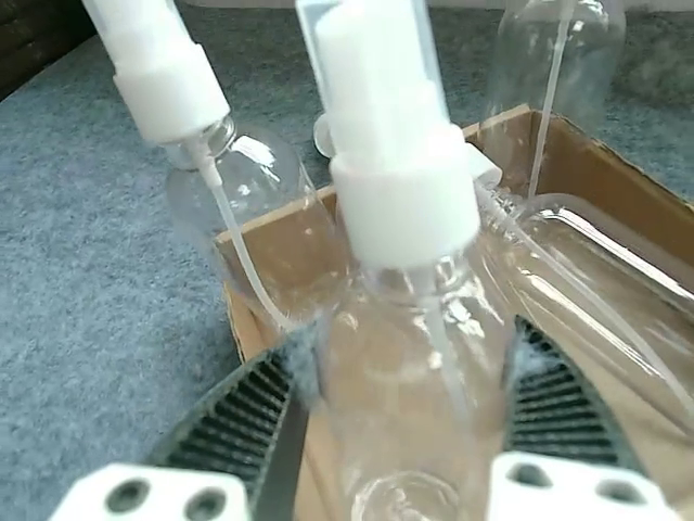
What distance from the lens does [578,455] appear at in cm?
7.9

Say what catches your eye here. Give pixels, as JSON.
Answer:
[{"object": "capped bottle", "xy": [390, 163]}]

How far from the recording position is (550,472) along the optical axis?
0.239 ft

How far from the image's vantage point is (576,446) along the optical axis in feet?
0.265

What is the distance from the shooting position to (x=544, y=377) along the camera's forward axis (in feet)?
0.307

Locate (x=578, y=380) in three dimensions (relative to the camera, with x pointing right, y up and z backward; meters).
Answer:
(0.042, -0.022, -0.089)

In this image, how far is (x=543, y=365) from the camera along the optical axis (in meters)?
0.096

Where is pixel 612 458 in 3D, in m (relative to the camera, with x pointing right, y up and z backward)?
(0.042, -0.031, -0.077)

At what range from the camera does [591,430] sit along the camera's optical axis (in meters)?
0.082

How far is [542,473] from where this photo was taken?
0.073 meters

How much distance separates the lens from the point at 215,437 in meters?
0.091
